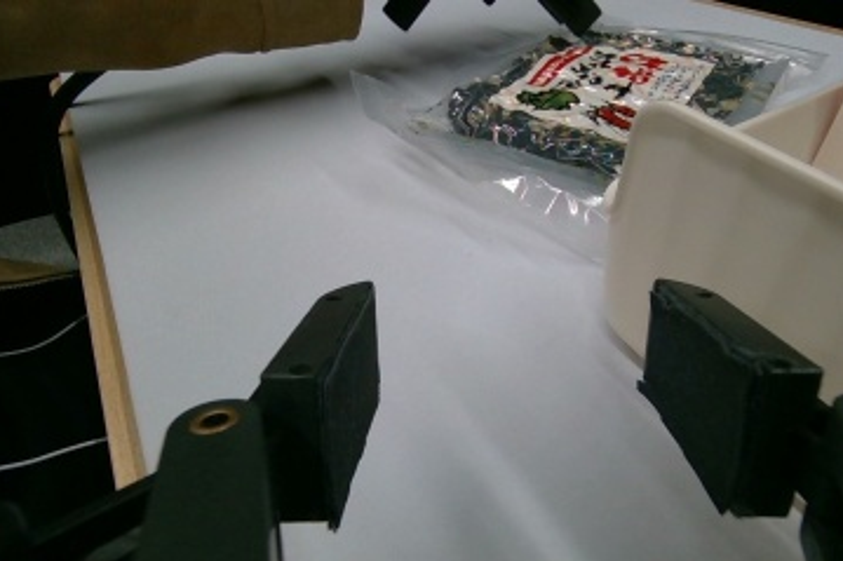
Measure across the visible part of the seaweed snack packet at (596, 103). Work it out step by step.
Physical size ≈ 18.1 cm
Opposite edges: (449, 103), (764, 103)
Size in the image = 764 - 449 = 315 px
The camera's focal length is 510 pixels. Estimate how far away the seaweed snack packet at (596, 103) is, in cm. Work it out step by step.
Depth = focal length × physical size / size in the image = 510 × 18.1 / 315 = 29.3 cm
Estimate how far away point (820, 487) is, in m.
0.066
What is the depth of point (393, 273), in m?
0.220
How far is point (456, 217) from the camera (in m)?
0.247
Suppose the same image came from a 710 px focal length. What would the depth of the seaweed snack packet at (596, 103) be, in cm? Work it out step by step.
Depth = focal length × physical size / size in the image = 710 × 18.1 / 315 = 40.8 cm
